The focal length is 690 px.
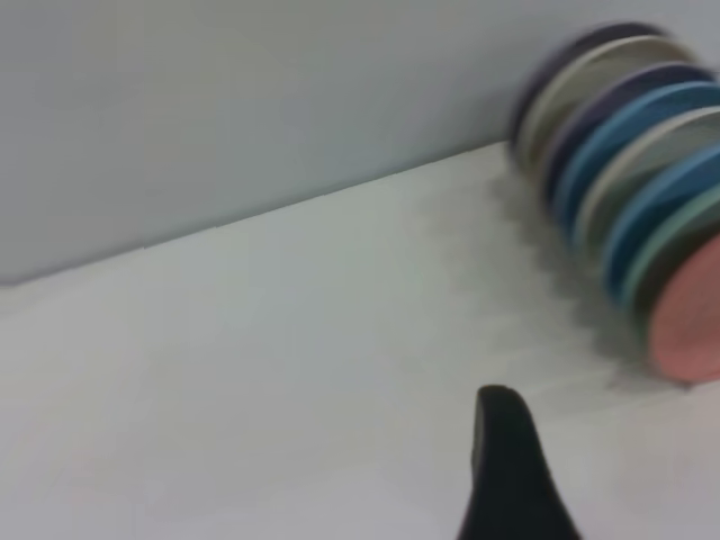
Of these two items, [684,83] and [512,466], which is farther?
[684,83]

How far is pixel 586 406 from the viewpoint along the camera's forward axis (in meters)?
0.585

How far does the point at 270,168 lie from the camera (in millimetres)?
679

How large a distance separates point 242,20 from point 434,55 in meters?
0.186

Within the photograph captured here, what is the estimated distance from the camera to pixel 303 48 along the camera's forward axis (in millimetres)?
580

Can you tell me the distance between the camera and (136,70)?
21.47 inches

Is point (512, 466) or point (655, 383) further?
point (655, 383)

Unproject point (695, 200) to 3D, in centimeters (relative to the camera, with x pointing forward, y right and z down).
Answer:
(48.7, 23.0, -5.4)

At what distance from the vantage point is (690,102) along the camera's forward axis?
0.515m

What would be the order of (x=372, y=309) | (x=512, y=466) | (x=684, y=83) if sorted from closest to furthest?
(x=512, y=466) < (x=684, y=83) < (x=372, y=309)

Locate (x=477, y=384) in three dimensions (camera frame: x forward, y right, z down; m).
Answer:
(0.599, 0.095, 0.092)

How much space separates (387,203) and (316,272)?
121 mm

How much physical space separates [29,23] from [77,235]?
0.740 feet

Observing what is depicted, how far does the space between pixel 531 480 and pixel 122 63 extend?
0.527m

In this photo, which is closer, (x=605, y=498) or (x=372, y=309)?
(x=605, y=498)

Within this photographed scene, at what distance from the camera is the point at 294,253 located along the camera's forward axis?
69.0 centimetres

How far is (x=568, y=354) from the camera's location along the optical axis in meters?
0.618

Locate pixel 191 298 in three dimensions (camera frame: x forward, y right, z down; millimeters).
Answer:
(651, -166, 19)

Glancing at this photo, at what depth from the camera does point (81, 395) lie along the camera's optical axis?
582 millimetres

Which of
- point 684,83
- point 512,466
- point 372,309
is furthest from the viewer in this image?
point 372,309

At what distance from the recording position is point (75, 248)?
0.673 metres

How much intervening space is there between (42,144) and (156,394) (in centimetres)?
22.7

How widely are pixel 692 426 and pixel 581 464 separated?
0.336 ft
